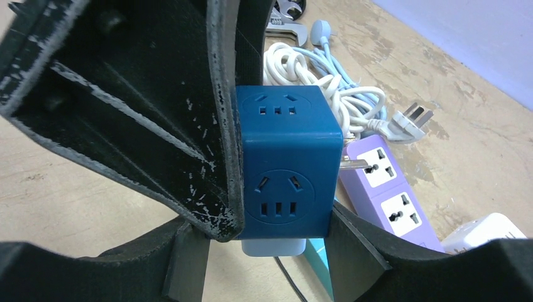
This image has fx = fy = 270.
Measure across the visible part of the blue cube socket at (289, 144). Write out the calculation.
Actual size ≈ 7.2 cm
Endpoints: (289, 86), (291, 238)
Size in pixels = sqrt((291 - 289)^2 + (238 - 86)^2) = 152 px
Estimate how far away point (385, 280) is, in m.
0.068
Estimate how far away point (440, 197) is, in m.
0.328
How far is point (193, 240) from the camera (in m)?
0.107
